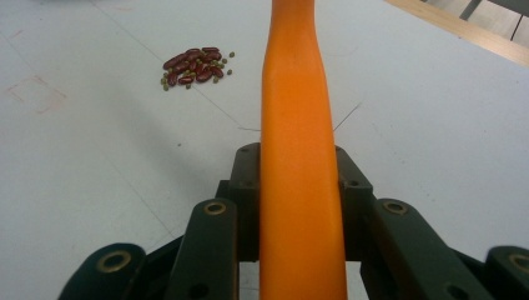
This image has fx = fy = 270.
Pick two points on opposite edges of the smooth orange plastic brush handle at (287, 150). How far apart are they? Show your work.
True span: about 2.3 cm
Endpoints: (261, 150), (334, 150)
Apparent span = 334 - 261 = 73 px
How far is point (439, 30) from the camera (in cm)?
34.3
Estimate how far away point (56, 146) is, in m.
0.197
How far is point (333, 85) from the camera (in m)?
0.264
